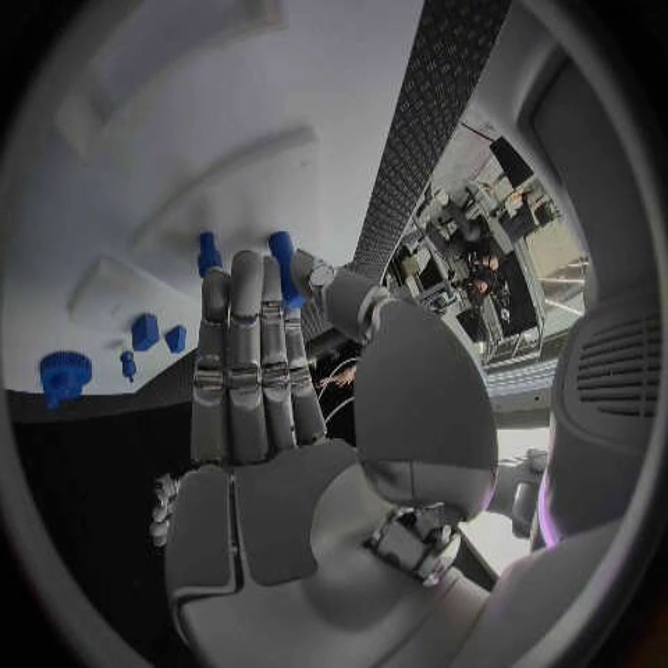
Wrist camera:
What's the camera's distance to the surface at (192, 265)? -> 10.0 cm
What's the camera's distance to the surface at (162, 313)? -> 11.7 cm
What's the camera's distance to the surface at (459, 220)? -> 177.1 cm
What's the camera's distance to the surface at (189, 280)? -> 11.1 cm
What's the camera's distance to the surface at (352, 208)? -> 14.3 cm
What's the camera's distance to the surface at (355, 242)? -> 19.9 cm
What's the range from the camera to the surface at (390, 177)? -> 13.2 cm
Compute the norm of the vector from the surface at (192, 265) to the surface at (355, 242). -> 16.1 cm
